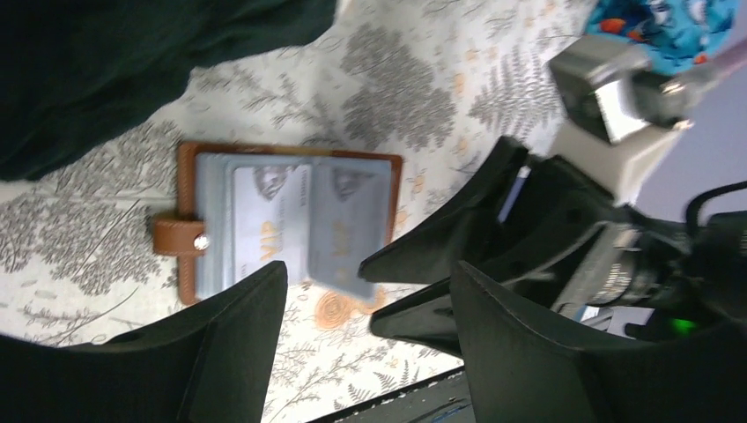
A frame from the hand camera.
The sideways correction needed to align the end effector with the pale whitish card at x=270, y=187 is 6.4 cm to the left.
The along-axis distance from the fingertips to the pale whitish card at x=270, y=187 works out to 8.5 cm.
